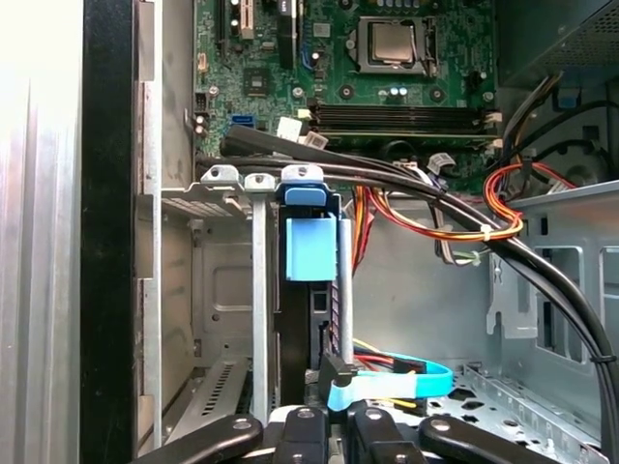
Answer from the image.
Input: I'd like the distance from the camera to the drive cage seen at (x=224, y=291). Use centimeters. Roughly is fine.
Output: 31 cm
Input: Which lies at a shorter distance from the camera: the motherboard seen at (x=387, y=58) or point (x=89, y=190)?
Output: point (x=89, y=190)
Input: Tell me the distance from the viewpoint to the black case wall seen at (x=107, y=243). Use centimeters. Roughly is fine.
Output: 14 cm
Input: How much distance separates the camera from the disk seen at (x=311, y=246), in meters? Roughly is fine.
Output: 0.16 m
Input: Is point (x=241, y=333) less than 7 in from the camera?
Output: no
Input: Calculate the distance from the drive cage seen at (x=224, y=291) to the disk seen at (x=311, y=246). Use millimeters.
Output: 169 mm
